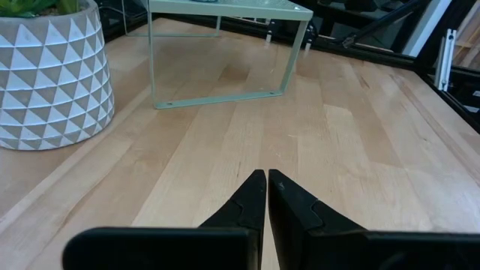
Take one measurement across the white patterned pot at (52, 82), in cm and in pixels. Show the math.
True size ≈ 12.3 cm
Edges: (41, 16), (61, 147)
Apparent size = √((61 - 41)² + (147 - 16)²) = 133 px
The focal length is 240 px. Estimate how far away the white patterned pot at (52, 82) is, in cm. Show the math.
Depth = focal length × true size / apparent size = 240 × 12.3 / 133 = 22.2 cm
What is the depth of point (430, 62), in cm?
62.0
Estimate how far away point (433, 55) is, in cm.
61.1
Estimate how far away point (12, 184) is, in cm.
20.9
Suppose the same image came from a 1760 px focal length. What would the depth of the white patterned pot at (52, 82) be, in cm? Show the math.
Depth = focal length × true size / apparent size = 1760 × 12.3 / 133 = 162.8 cm
